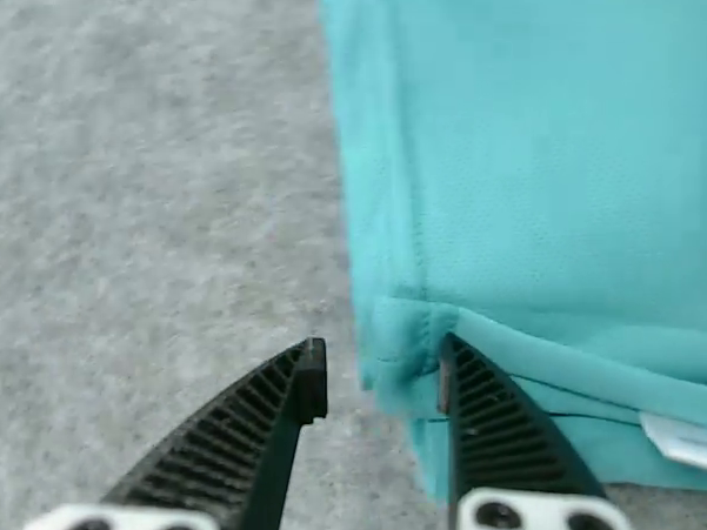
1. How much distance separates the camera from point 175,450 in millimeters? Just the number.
91
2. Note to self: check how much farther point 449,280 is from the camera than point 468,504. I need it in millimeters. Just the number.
53
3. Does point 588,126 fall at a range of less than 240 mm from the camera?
yes
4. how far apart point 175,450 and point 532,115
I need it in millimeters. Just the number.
104
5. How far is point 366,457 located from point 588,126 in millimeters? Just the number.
100
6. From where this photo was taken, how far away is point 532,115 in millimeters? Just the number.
127
